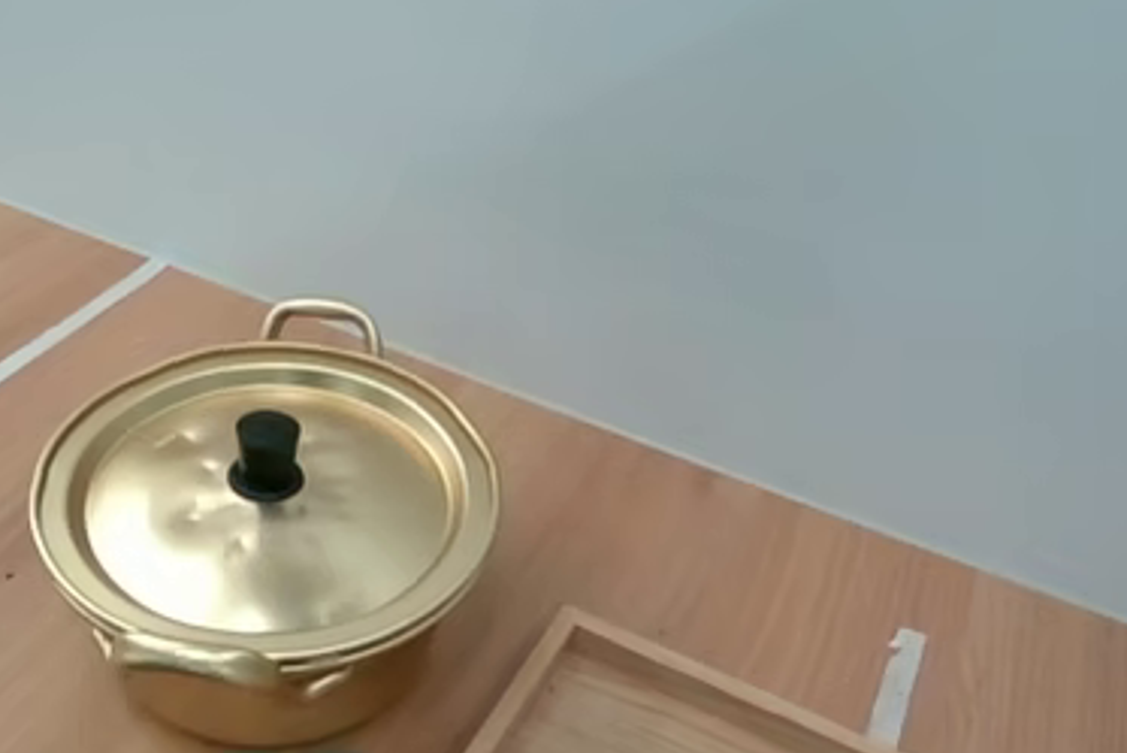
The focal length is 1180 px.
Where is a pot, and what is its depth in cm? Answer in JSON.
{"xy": [267, 515], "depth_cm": 41.4}
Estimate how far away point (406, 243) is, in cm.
59.4
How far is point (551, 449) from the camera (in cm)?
58.0
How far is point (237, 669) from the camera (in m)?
0.346
